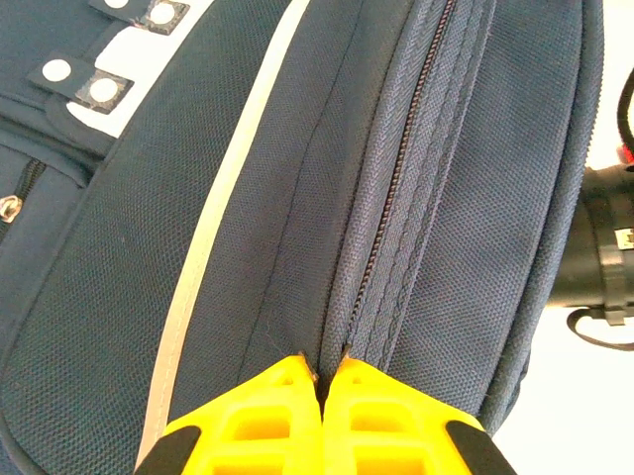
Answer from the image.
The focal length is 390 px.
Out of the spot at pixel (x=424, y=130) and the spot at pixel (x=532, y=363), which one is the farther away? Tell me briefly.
The spot at pixel (x=532, y=363).

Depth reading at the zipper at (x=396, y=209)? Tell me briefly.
Depth: 0.094 metres.

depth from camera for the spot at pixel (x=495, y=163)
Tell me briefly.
Depth: 0.105 metres.

